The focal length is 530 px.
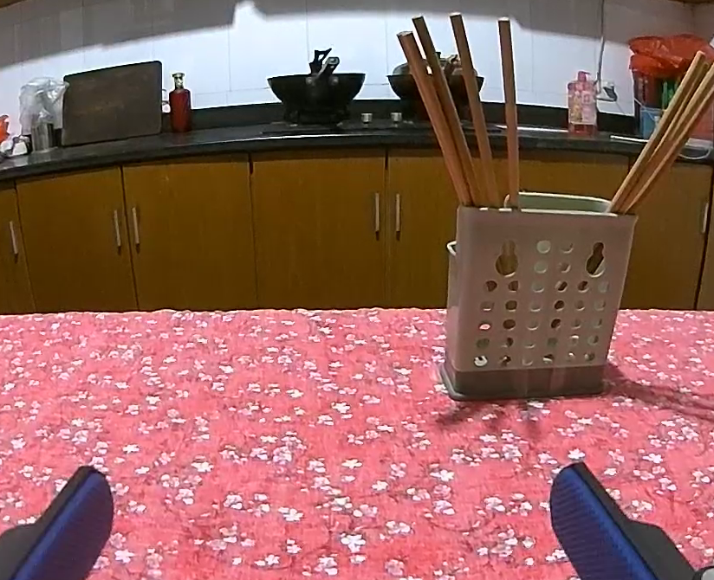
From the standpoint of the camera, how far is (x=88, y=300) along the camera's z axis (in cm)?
152.2

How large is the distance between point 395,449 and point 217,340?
0.224 m

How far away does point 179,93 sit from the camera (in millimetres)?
1816

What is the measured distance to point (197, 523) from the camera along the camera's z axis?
0.844 ft

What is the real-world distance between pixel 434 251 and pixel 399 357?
3.766 ft

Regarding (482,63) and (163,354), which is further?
(482,63)

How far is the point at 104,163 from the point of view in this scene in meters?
1.394

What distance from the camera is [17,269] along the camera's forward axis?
146.0cm

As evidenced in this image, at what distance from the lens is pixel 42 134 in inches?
69.60

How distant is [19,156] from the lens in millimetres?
1698

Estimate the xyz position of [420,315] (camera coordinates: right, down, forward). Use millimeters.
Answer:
(64, 25, 536)

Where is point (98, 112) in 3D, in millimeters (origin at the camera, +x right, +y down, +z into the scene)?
(-983, -698, 1801)

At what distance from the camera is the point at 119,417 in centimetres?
35.3

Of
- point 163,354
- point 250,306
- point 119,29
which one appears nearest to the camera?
point 163,354

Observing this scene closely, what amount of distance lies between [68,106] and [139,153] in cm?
70.7

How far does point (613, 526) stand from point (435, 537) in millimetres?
190

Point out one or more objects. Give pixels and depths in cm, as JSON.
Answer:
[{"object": "dark kitchen counter", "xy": [163, 151], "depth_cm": 140.6}, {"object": "red floral cloth", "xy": [249, 454], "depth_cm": 31.9}, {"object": "beige perforated utensil holder", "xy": [535, 302], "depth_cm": 36.4}]

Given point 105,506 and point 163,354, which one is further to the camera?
point 163,354
